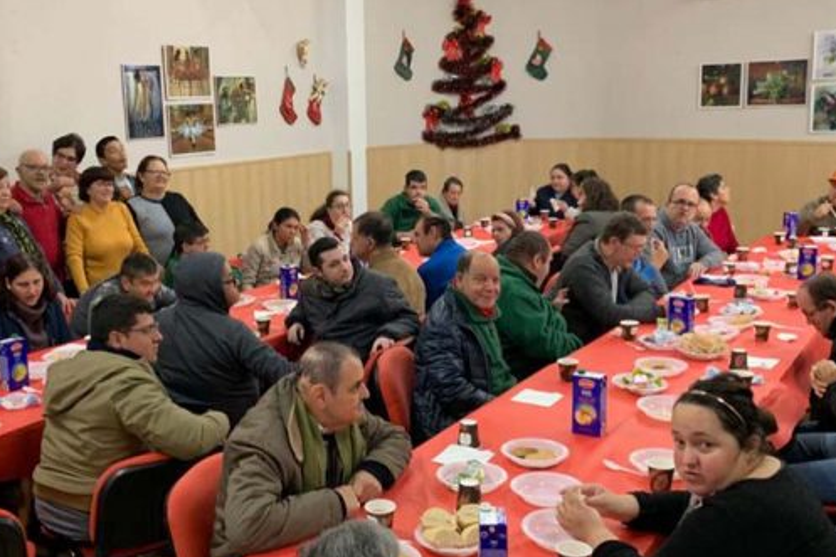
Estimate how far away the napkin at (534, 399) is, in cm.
384.3
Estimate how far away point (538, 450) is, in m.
3.25
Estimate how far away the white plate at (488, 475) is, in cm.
305.5
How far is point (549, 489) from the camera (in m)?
2.96
